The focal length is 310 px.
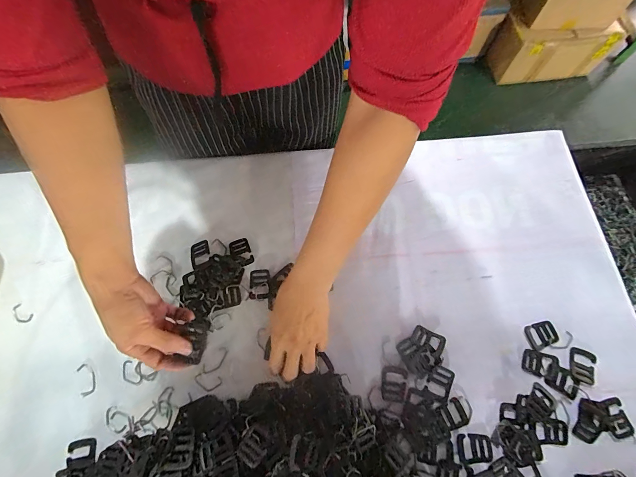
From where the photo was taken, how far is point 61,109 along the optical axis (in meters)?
0.277

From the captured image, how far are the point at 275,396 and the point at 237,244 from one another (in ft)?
0.730

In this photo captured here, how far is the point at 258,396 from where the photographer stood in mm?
407

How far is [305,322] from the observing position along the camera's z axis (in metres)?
0.360

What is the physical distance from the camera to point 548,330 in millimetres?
434

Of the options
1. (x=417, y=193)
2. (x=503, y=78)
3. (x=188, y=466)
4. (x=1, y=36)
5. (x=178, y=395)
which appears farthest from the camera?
(x=503, y=78)

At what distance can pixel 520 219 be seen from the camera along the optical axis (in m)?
0.502

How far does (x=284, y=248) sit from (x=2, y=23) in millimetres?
354

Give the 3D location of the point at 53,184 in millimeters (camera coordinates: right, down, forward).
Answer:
(-246, -50, 291)

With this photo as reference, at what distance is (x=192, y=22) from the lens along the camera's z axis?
31.8cm

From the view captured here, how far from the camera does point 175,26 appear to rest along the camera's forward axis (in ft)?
1.057

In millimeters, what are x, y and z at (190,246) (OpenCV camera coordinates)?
(-198, 12, 486)

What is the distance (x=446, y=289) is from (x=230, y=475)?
14.44 inches

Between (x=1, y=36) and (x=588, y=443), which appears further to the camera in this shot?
(x=588, y=443)

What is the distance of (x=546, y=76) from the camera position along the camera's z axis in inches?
60.25

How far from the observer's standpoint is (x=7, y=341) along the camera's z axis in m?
0.445

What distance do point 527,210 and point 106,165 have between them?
0.584 m

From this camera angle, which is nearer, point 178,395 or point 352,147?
point 352,147

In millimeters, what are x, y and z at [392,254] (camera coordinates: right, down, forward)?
(116, 24, 485)

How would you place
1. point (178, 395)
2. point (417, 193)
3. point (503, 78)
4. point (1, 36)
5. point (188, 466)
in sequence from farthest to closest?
point (503, 78) > point (417, 193) > point (178, 395) > point (188, 466) > point (1, 36)

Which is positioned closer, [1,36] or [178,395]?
[1,36]

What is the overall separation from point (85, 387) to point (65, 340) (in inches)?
2.98

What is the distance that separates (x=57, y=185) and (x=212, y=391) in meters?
0.301
